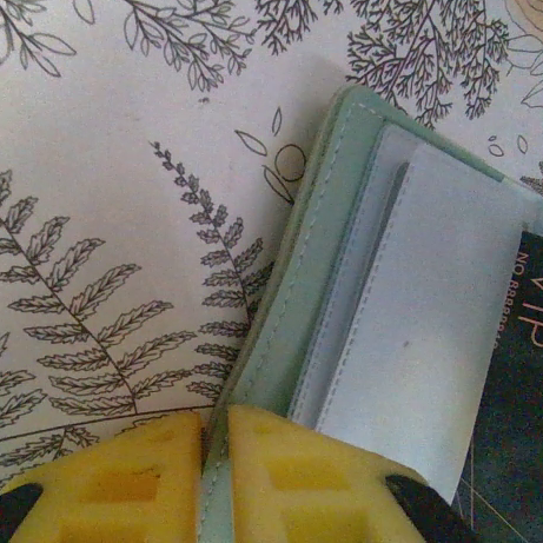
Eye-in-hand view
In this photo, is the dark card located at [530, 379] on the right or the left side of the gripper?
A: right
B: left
A

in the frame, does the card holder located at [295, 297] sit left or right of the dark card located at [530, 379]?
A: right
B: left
B

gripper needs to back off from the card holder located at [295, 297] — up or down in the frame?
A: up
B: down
B

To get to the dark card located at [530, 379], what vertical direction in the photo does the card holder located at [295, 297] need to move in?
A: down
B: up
A

